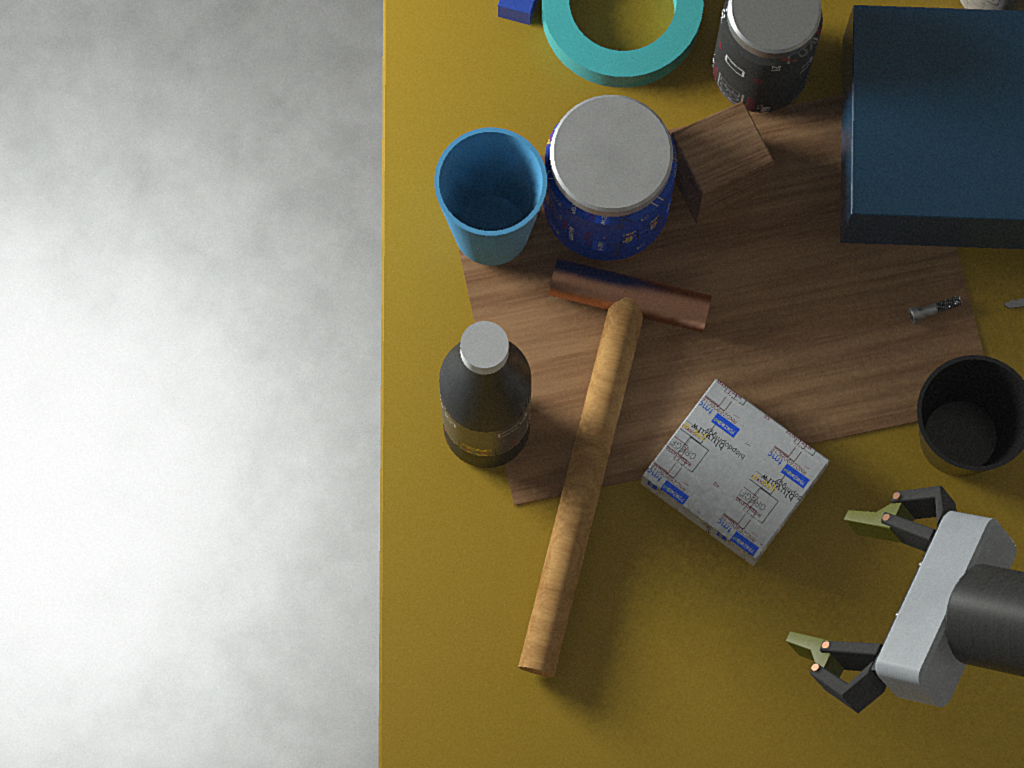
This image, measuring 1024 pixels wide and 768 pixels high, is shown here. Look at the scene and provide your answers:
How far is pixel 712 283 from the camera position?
216.3 cm

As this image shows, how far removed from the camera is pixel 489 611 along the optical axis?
211.1cm

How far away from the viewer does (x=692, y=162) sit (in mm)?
2107

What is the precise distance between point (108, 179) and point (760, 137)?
3.741 feet

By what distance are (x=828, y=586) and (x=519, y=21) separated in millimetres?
459

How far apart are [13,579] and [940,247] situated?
3.870ft

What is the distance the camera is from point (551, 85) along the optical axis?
2.20 meters

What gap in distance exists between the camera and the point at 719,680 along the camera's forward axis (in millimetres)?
2101

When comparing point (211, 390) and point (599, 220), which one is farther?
point (211, 390)

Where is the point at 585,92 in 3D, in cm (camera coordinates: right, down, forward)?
(5.2, -20.7, 219.7)

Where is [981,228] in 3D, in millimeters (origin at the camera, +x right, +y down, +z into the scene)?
(322, -107, 2122)

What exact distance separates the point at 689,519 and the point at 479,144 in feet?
0.97

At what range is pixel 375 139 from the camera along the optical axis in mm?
3107

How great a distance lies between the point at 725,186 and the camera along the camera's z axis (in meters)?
2.11

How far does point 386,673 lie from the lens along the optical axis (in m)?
2.10

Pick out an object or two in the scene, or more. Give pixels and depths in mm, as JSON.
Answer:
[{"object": "jar", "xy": [609, 177], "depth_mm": 2060}, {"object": "hammer", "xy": [595, 433], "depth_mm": 2112}]

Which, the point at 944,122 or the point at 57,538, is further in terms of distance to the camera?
the point at 57,538
